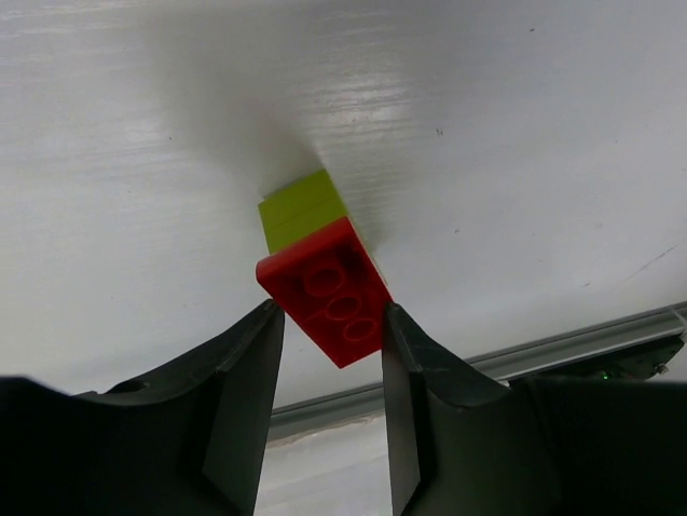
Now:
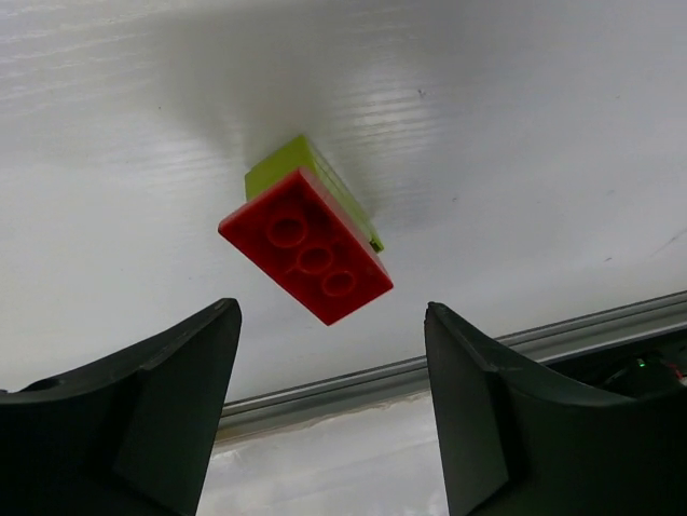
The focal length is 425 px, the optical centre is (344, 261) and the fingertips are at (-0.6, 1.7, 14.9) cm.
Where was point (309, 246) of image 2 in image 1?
[342, 295]
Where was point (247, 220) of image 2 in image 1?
[288, 270]
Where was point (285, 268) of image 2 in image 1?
[310, 314]
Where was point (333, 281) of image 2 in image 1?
[355, 327]
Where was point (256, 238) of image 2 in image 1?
[291, 286]
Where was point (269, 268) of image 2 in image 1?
[295, 313]
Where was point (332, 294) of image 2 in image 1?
[351, 339]
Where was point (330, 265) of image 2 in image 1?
[356, 312]
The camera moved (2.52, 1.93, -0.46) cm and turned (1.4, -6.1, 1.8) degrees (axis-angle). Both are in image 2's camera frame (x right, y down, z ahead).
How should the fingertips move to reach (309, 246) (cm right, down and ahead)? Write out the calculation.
In image 1: (342, 295)
Lens distortion: small
Without the rotation = (342, 295) rotated by (-1.4, 6.1, -1.8) degrees = (389, 305)
Shift in x = 389 - 309 = 80 px
Pixels from centre = 389 - 344 = 45 px
Depth = (focal length * move right - pixels from centre * move ahead) / shift = (425 * 2.52 - 45 * (-0.46)) / 80 = (1071 - (-20.7)) / 80 = 1091.7 / 80 = 13.6 cm
Right of the camera = (x - centre x) * depth / focal length = (309 - 344) * 13.6 / 425 = -1.1 cm
Down from the camera = (y - centre y) * depth / focal length = (246 - 261) * 13.6 / 425 = -0.5 cm
From the fingertips = (right, down, depth) - fingertips = (-1.1, -0.5, 13.6) - (-0.6, 1.7, 14.9) = (-0.5, -2.2, -1.3) cm
Is that point where the fingertips would close? no
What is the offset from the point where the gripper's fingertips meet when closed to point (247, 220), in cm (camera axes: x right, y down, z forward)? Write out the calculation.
In image 1: (288, 270)
Lens distortion: small
Without the rotation = (288, 270) rotated by (-1.4, 6.1, -1.8) degrees = (334, 281)
Shift in x = 334 - 247 = 87 px
Pixels from centre = 334 - 344 = -10 px
Depth = (focal length * move right - pixels from centre * move ahead) / shift = (425 * 2.52 - (-10) * (-0.46)) / 87 = (1071 - 4.6) / 87 = 1066.4 / 87 = 12.3 cm
Right of the camera = (x - centre x) * depth / focal length = (247 - 344) * 12.3 / 425 = -2.8 cm
Down from the camera = (y - centre y) * depth / focal length = (220 - 261) * 12.3 / 425 = -1.2 cm
From the fingertips = (right, down, depth) - fingertips = (-2.8, -1.2, 12.3) - (-0.6, 1.7, 14.9) = (-2.2, -2.9, -2.6) cm
Is that point where the fingertips would close? no
